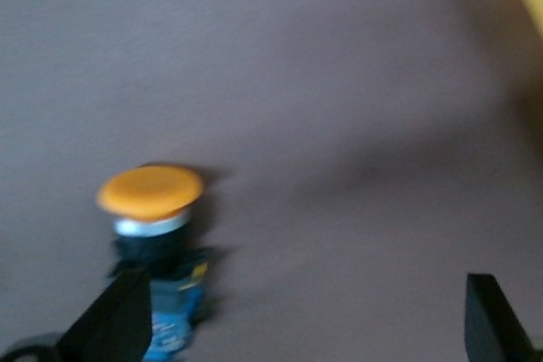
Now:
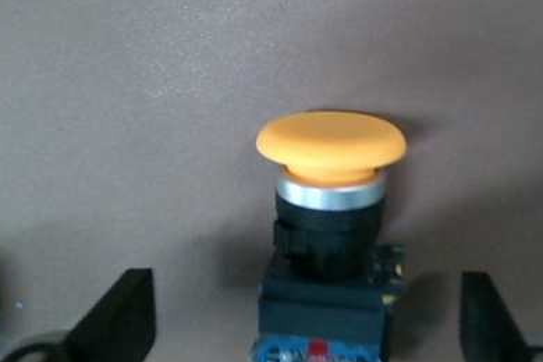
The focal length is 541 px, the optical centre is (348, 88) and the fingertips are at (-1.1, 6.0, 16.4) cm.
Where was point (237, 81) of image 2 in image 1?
[95, 144]
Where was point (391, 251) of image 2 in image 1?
[197, 254]
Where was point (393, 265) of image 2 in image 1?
[197, 263]
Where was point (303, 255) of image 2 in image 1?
[134, 261]
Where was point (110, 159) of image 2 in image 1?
[8, 195]
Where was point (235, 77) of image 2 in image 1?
[96, 141]
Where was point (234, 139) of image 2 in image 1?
[94, 183]
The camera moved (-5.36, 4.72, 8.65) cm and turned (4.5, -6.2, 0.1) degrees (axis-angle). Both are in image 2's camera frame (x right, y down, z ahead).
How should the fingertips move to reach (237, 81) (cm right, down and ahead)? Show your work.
Match in image 1: (95, 144)
Lens distortion: small
Corrected for the turn = (95, 144) rotated by (-4.5, 6.2, -0.1) degrees = (161, 184)
Disparity in y = 184 - 81 = 103 px
Pixels from centre = 184 - 88 = 96 px
Depth = (focal length * move down - pixels from centre * move ahead) / disparity = (541 * 4.72 - 96 * 8.65) / 103 = (2553.52 - 830.4) / 103 = 1723.12 / 103 = 16.7 cm
Right of the camera = (x - centre x) * depth / focal length = (237 - 348) * 16.7 / 541 = -3.4 cm
Down from the camera = (y - centre y) * depth / focal length = (81 - 88) * 16.7 / 541 = -0.2 cm
Offset = (right, down, depth) - fingertips = (-3.4, -0.2, 16.7) - (-1.1, 6.0, 16.4) = (-2.3, -6.2, 0.3) cm
Would closing now pinch that exact spot? no
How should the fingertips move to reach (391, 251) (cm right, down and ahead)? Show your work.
Match in image 1: (197, 254)
Lens distortion: small
Corrected for the turn = (197, 254) rotated by (-4.5, 6.2, -0.1) degrees = (256, 297)
Disparity in x = 256 - 391 = -135 px
Pixels from centre = 256 - 348 = -92 px
Depth = (focal length * move right - pixels from centre * move ahead) / disparity = (541 * (-5.36) - (-92) * 8.65) / (-135) = (-2899.76 - (-795.8)) / (-135) = -2103.96 / (-135) = 15.6 cm
Right of the camera = (x - centre x) * depth / focal length = (391 - 348) * 15.6 / 541 = 1.2 cm
Down from the camera = (y - centre y) * depth / focal length = (251 - 88) * 15.6 / 541 = 4.7 cm
Offset = (right, down, depth) - fingertips = (1.2, 4.7, 15.6) - (-1.1, 6.0, 16.4) = (2.3, -1.3, -0.8) cm
Would closing now pinch that exact spot? maybe
